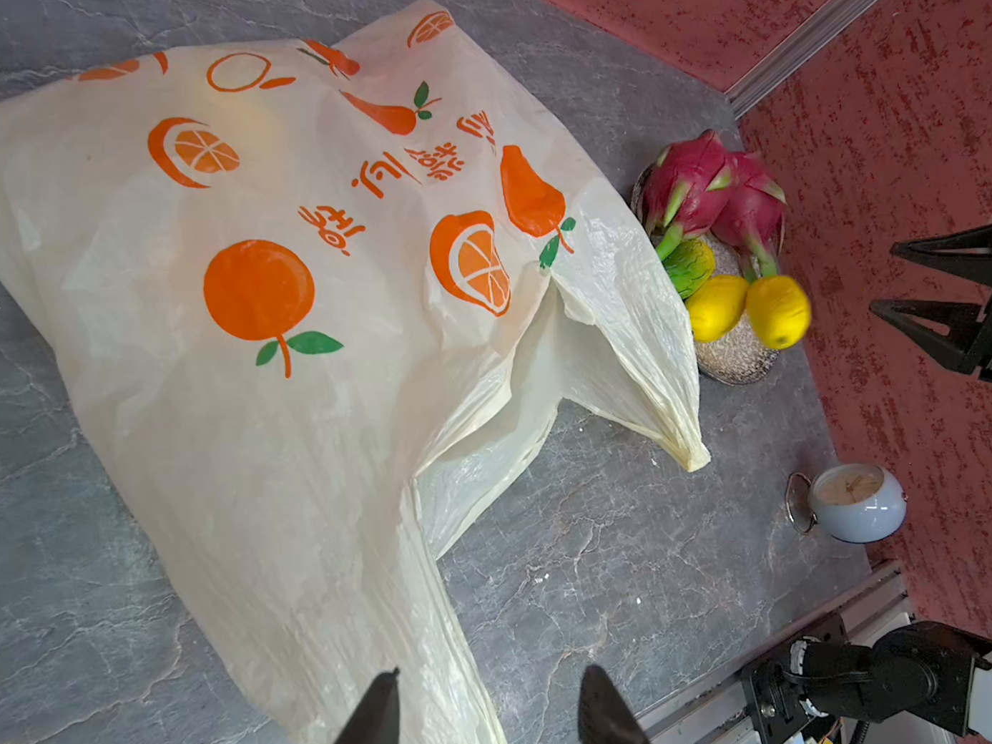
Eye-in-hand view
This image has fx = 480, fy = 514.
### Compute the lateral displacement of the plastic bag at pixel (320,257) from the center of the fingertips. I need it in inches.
The left-right offset of the plastic bag with respect to the end effector is 2.9 in to the left.

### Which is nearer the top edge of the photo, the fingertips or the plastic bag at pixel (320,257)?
The plastic bag at pixel (320,257) is closer to the top edge than the fingertips.

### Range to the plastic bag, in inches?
Measured from the camera, the plastic bag is 8.2 in away.

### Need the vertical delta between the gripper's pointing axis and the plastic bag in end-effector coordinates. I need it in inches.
According to the wrist camera, the plastic bag sits relative to the claw's center line at 2.1 in up.

